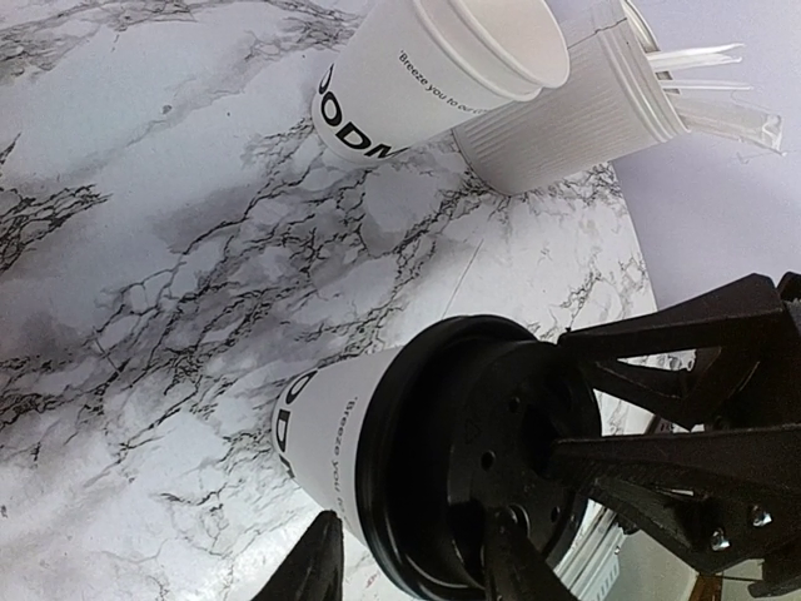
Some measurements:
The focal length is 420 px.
1. Advance the TCP 100mm along its approach direction: would it remain short of the cup at pixel x=613, y=112? (yes/no)
yes
2. How far should the hand move laterally to line up with the cup at pixel x=613, y=112 in mm? Number only. Positive means right.
+124
